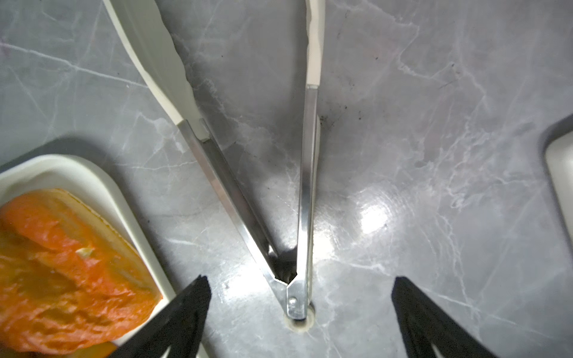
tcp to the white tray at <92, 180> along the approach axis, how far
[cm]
5.6 centimetres
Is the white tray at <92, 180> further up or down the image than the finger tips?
up
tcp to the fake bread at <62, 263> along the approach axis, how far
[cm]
2.8 centimetres
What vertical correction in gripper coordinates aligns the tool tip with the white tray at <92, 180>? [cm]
2.4 centimetres up
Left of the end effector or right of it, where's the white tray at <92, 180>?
left
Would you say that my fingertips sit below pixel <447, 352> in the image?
no
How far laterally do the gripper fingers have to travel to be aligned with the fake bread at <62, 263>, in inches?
5.8 inches to the left
